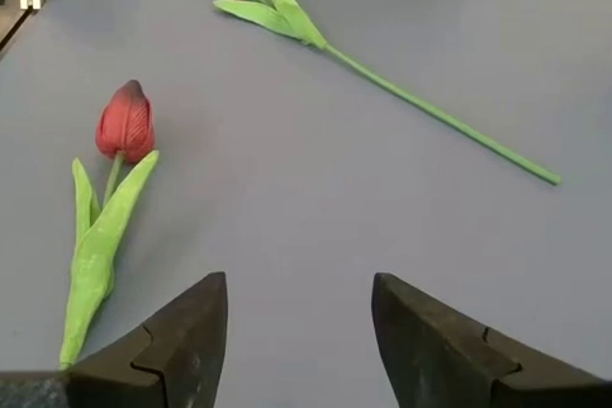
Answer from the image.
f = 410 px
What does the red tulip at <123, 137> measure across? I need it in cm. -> 2.9 centimeters.
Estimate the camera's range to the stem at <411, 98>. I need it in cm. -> 28.4 centimeters.
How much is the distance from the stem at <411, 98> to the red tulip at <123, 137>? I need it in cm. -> 19.4 centimeters.
